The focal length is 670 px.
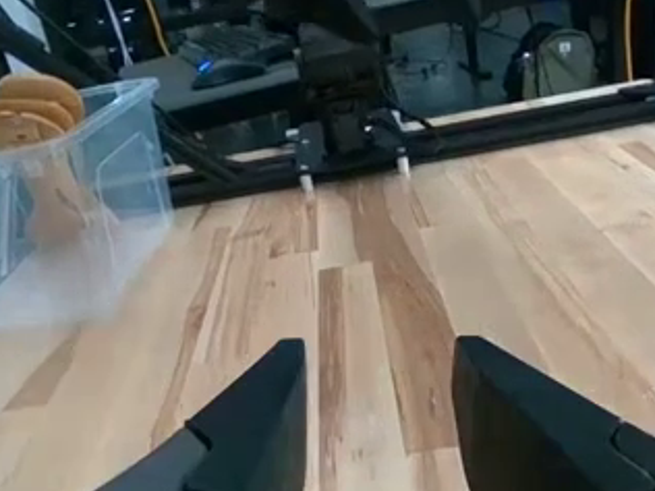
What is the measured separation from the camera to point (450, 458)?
0.330 meters

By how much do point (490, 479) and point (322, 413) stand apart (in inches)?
11.83

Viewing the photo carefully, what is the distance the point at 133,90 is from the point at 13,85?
0.126 metres

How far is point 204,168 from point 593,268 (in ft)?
1.464

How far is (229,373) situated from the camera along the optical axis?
0.437 metres

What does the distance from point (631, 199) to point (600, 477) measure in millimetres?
555

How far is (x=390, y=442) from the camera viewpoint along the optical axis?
13.72 inches

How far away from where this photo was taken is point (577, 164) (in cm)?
66.3

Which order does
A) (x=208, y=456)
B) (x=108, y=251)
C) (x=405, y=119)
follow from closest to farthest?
1. (x=208, y=456)
2. (x=108, y=251)
3. (x=405, y=119)

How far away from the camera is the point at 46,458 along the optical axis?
1.268ft

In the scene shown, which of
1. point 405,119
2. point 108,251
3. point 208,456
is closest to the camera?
point 208,456

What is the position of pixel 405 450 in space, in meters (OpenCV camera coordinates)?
(0.040, 0.104, 0.340)

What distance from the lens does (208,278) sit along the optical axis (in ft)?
1.899

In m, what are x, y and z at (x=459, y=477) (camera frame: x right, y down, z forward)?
(0.063, 0.110, 0.318)

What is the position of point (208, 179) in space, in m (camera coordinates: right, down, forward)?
(-0.138, -0.077, 0.776)

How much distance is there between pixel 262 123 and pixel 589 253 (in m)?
0.713

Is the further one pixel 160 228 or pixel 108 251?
pixel 160 228

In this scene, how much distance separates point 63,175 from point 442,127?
0.473m

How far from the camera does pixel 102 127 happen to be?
0.549 meters

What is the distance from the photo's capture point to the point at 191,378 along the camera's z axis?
440mm

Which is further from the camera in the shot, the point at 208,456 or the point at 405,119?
the point at 405,119

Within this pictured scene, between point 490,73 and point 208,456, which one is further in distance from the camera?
point 490,73

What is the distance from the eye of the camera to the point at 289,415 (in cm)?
8.0
